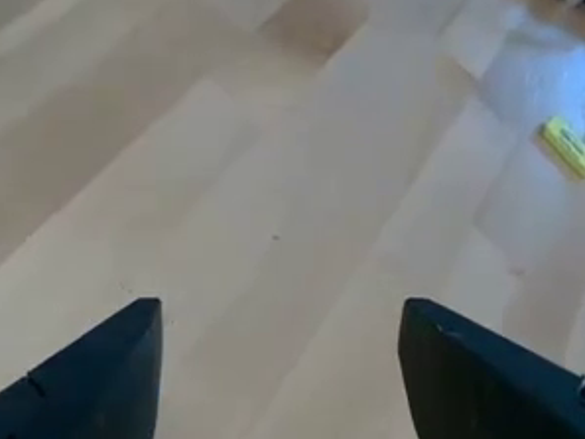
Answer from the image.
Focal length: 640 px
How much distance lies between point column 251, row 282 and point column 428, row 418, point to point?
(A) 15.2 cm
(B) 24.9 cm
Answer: (B)
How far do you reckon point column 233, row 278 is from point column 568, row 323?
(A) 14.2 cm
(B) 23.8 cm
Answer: (B)
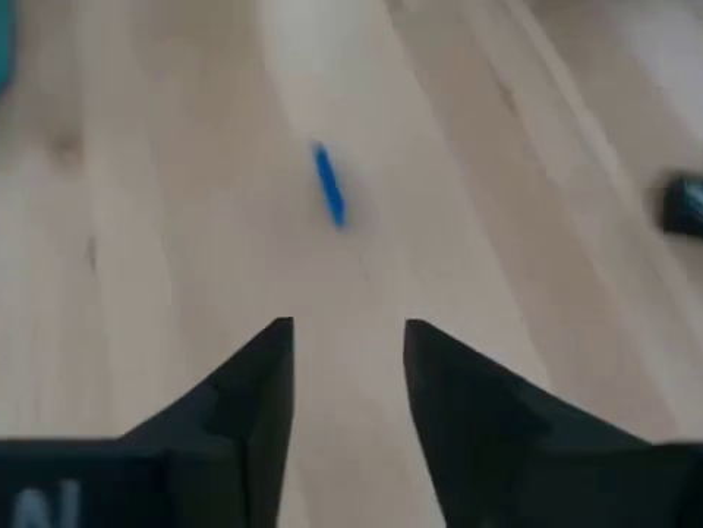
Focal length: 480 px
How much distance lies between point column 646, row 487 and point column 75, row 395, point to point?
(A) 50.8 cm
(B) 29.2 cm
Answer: (B)
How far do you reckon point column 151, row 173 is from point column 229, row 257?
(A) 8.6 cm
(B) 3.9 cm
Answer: (A)
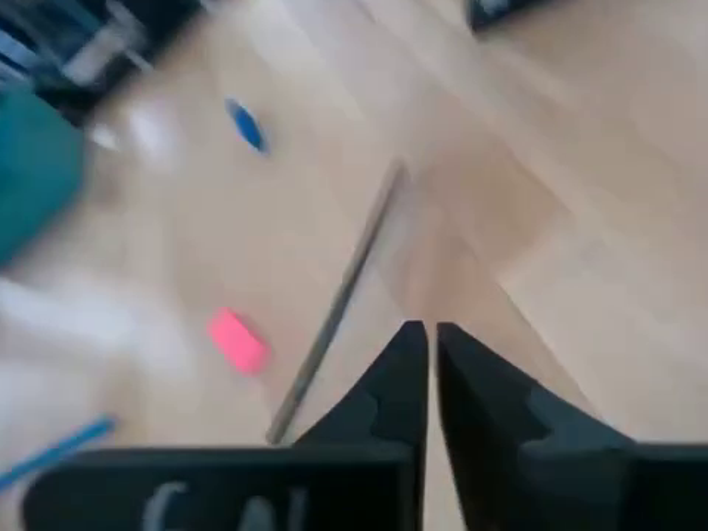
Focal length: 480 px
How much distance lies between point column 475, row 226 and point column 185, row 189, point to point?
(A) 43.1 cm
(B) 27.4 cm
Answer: (B)
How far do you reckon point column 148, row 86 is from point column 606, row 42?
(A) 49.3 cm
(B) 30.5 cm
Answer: (A)
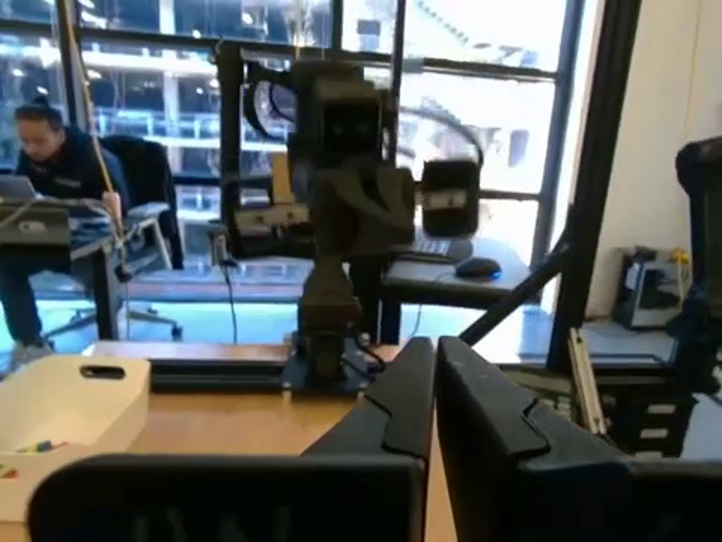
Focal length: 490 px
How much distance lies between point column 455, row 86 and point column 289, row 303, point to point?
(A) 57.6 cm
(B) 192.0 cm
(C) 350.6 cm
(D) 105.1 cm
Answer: (B)
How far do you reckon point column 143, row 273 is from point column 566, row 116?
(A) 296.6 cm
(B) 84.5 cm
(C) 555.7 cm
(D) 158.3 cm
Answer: (A)
